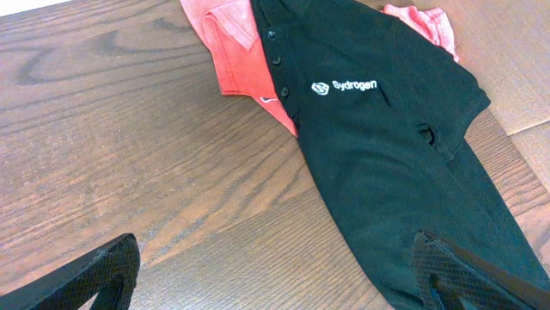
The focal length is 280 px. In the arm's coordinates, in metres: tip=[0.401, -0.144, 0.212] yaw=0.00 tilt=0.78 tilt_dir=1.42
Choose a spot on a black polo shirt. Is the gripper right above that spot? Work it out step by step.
Black polo shirt: pixel (382, 102)
Where the gripper would land: (243, 254)
Offset right in the image ≈ 0.169 m
Offset up in the image ≈ 0.184 m
Image right, in the arm's axes = (cos(yaw), sin(yaw)) = (cos(0.00), sin(0.00)) = (1.000, 0.000)
Image up, in the arm's axes = (-sin(yaw), cos(yaw)) = (0.000, 1.000)
Move = offset right * image right + offset up * image up = 0.169 * (1.000, 0.000) + 0.184 * (0.000, 1.000) = (0.169, 0.184) m
New position = tip + move = (0.401, -0.144) + (0.169, 0.184) = (0.570, 0.040) m
Distance to move = sqrt(0.169^2 + 0.184^2) = 0.250 m
Lined up (within 0.02 m)? 0.250 >= 0.02, so no
